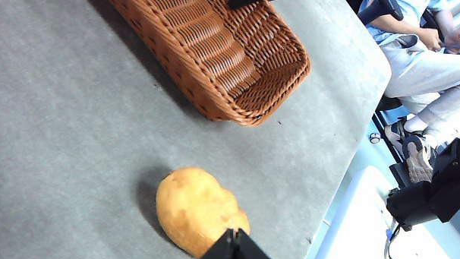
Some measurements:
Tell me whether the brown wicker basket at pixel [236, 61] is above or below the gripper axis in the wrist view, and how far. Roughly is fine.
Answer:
Up: 5cm
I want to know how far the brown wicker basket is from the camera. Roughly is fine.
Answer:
45cm
